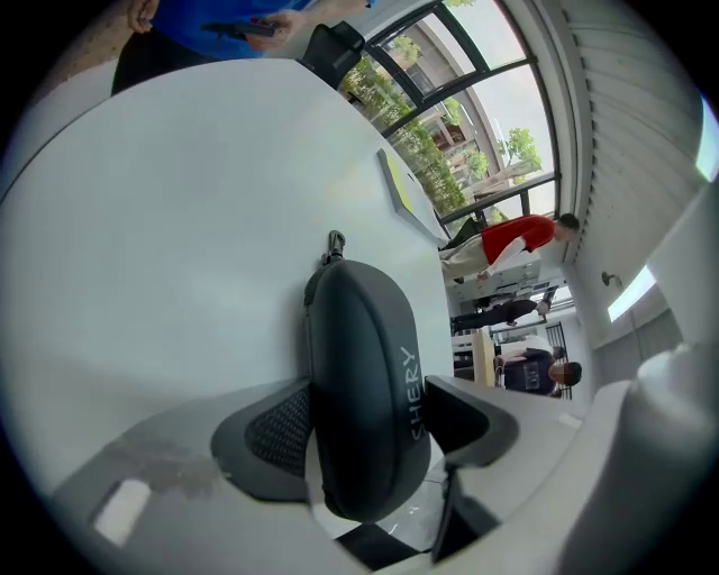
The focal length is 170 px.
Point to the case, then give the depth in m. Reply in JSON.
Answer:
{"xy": [366, 371], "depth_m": 0.091}

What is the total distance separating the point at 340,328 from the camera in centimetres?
9.7

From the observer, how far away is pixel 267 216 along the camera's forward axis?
11.5cm

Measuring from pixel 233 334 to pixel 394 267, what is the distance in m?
0.205

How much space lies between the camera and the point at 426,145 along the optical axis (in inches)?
65.64

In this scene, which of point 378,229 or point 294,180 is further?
point 378,229

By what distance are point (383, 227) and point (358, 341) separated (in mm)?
199

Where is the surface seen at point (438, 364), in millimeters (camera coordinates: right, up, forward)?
(132, -130, 275)

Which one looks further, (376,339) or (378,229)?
(378,229)

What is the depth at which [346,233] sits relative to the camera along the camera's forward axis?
0.588 ft

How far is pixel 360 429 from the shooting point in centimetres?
8.3

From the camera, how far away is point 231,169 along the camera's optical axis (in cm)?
9.6

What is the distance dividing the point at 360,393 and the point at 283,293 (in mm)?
83

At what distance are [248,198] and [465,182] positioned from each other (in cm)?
290.4

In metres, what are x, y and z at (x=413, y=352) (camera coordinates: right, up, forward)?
(0.032, -0.039, 0.103)

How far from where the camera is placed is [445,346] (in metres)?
0.315

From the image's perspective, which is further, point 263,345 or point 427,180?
point 427,180

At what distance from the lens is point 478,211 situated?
2.220m
